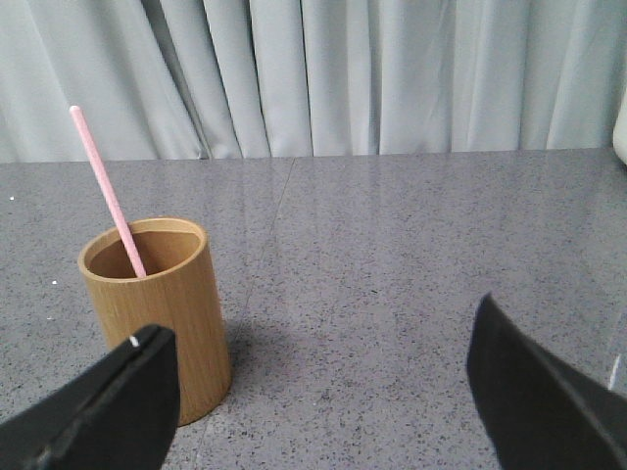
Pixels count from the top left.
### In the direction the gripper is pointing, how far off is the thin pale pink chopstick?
About 24 cm.

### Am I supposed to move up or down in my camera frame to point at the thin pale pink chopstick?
Up.

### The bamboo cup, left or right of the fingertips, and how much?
Left: 9 cm.

